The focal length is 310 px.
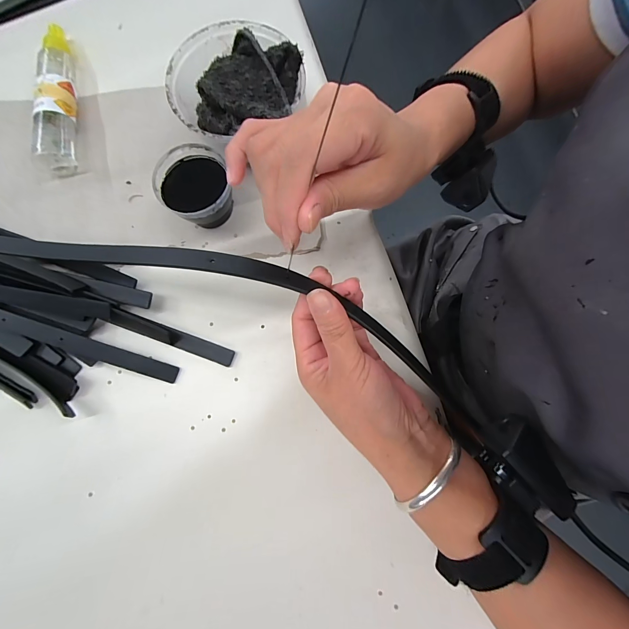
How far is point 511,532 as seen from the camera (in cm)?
18.6

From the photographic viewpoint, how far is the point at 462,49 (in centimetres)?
157.7

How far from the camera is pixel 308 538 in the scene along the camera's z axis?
10.29 inches

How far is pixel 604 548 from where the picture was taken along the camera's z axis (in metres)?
0.23

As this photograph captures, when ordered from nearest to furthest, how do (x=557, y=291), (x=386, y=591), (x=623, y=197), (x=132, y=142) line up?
(x=623, y=197) < (x=557, y=291) < (x=386, y=591) < (x=132, y=142)

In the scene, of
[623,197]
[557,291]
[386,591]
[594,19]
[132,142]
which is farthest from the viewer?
[132,142]

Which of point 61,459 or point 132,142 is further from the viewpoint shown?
point 132,142

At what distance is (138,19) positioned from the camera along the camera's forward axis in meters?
0.35

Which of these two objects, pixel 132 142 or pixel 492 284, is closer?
pixel 492 284

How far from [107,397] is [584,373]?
341mm

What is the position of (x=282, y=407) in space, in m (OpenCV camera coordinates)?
(-0.028, 0.081, 0.274)

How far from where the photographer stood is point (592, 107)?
16.7 centimetres

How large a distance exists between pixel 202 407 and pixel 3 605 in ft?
0.70

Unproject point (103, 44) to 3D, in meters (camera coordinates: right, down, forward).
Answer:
(-0.238, -0.305, 0.355)

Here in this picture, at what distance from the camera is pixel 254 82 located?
10.61 inches

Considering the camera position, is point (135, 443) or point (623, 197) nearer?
point (623, 197)

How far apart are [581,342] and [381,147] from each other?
139 mm

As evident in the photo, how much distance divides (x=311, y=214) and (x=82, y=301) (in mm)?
231

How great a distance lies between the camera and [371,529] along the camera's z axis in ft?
0.85

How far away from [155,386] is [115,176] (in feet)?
0.70

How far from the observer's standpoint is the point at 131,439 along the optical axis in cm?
27.3

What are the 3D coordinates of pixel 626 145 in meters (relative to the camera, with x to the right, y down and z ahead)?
(0.140, -0.076, 0.141)

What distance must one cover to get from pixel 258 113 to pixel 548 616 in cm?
38.7
